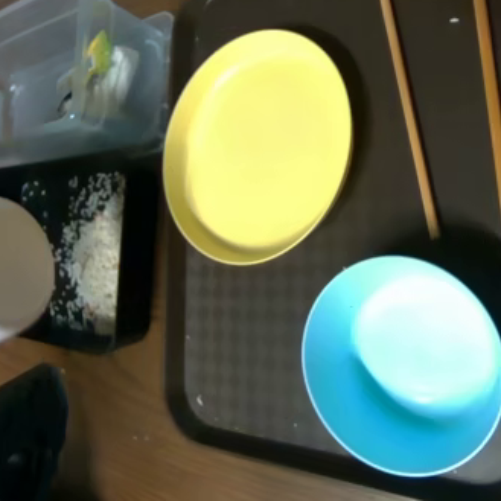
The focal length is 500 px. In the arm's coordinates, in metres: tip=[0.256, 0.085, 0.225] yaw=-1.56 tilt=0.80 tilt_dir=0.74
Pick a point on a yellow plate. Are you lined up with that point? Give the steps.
Yellow plate: pixel (259, 136)
Spot straight below the gripper: (499, 336)
Offset right in the image ≈ -0.182 m
Offset up in the image ≈ 0.147 m
Image right, in the arm's axes = (cos(yaw), sin(yaw)) = (cos(-1.56), sin(-1.56)) = (0.011, -1.000)
Image up, in the arm's axes = (-sin(yaw), cos(yaw)) = (1.000, 0.011)
Move = offset right * image right + offset up * image up = -0.182 * (0.011, -1.000) + 0.147 * (1.000, 0.011) = (0.145, 0.184) m
New position = tip + move = (0.256, 0.085) + (0.145, 0.184) = (0.401, 0.269) m
Distance to move = sqrt(0.145^2 + 0.184^2) = 0.234 m
Lined up (within 0.02 m)? 0.234 >= 0.02, so no
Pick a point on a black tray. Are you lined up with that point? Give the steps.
Black tray: pixel (242, 410)
Spot straight below the gripper: (499, 336)
Offset right in the image ≈ -0.200 m
Offset up in the image ≈ -0.071 m
Image right, in the arm's axes = (cos(yaw), sin(yaw)) = (cos(-1.56), sin(-1.56)) = (0.011, -1.000)
Image up, in the arm's axes = (-sin(yaw), cos(yaw)) = (1.000, 0.011)
Move = offset right * image right + offset up * image up = -0.200 * (0.011, -1.000) + (-0.071) * (1.000, 0.011) = (-0.073, 0.199) m
New position = tip + move = (0.256, 0.085) + (-0.073, 0.199) = (0.183, 0.284) m
Distance to move = sqrt((-0.073)^2 + 0.199^2) = 0.212 m
Lined up (within 0.02 m)? 0.212 >= 0.02, so no
